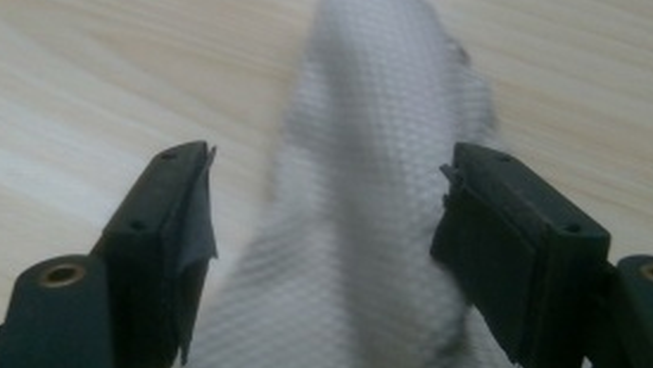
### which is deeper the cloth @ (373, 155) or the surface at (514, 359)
the cloth @ (373, 155)

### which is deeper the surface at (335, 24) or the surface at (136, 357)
the surface at (335, 24)

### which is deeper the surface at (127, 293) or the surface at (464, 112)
the surface at (464, 112)

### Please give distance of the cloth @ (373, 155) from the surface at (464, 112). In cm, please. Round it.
5 cm

